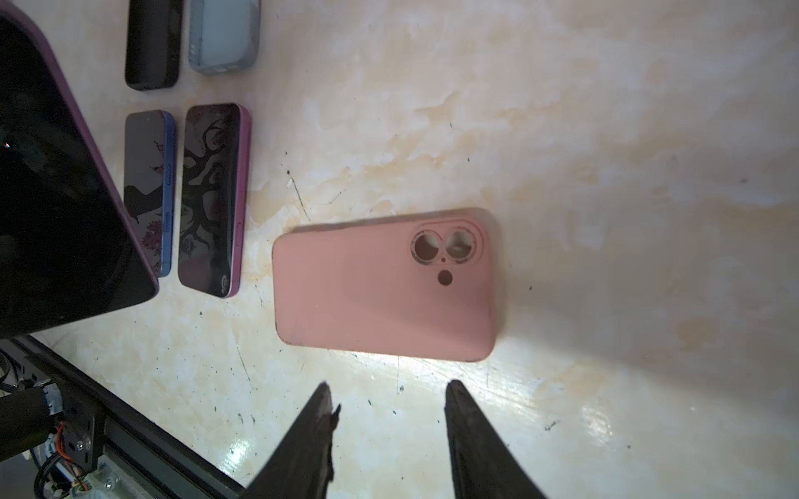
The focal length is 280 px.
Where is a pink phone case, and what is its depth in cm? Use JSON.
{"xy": [375, 292], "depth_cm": 17.2}
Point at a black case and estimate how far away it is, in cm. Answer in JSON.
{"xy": [162, 71], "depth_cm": 26.3}
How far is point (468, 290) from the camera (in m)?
0.150
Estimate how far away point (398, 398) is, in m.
0.175
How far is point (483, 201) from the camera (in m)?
0.155
